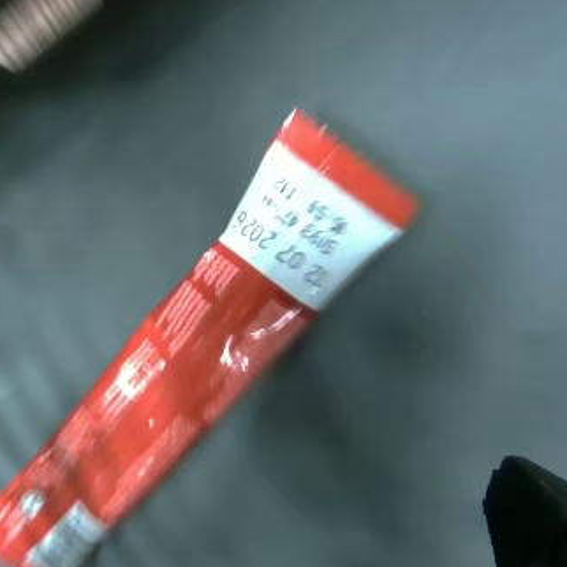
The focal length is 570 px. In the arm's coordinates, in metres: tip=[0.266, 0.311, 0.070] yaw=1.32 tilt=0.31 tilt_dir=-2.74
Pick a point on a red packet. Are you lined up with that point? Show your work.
Red packet: pixel (324, 212)
Where the gripper would land: (238, 394)
Offset right in the picture ≈ 0.018 m
Offset up in the picture ≈ 0.044 m
Picture right, in the arm's axes = (cos(yaw), sin(yaw)) = (cos(1.32), sin(1.32)) = (0.248, 0.969)
Picture up, in the arm's axes = (-sin(yaw), cos(yaw)) = (-0.969, 0.248)
Move = offset right × picture right + offset up × picture up = 0.018 × (0.248, 0.969) + 0.044 × (-0.969, 0.248) = (-0.038, 0.028) m
Goal = tip + move = (0.266, 0.311) + (-0.038, 0.028) = (0.228, 0.339) m
Length of the move = √((-0.038)² + 0.028²) = 0.047 m
Lined up (within 0.02 m)? 0.047 ≥ 0.02, so no
